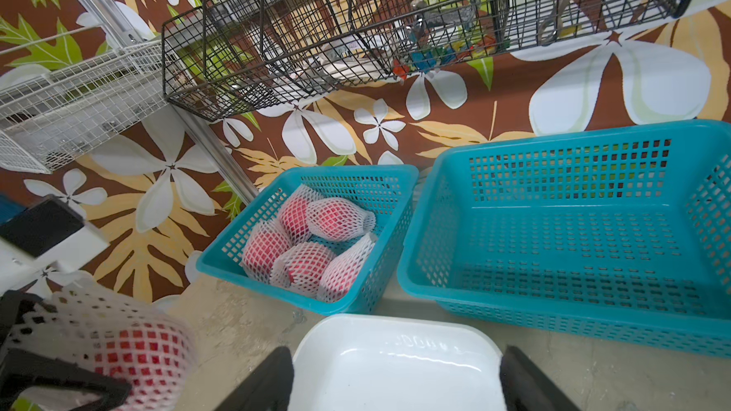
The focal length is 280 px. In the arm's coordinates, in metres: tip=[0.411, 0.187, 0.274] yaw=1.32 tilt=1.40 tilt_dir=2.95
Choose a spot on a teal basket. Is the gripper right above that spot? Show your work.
Teal basket: pixel (378, 187)
Spot straight below the gripper: below the picture
Gap right in the picture ≈ -0.092 m
Gap up in the picture ≈ 0.386 m
Picture right, in the arm's axes = (cos(yaw), sin(yaw)) = (cos(1.32), sin(1.32)) = (0.248, 0.969)
Picture up, in the arm's axes = (-sin(yaw), cos(yaw)) = (-0.969, 0.248)
Move = gap right × picture right + gap up × picture up = -0.092 × (0.248, 0.969) + 0.386 × (-0.969, 0.248) = (-0.397, 0.007) m
New position = tip + move = (0.411, 0.187) + (-0.397, 0.007) = (0.014, 0.194) m
Distance to move = √((-0.397)² + 0.007²) = 0.397 m
Lined up (within 0.02 m)? 0.397 ≥ 0.02, so no
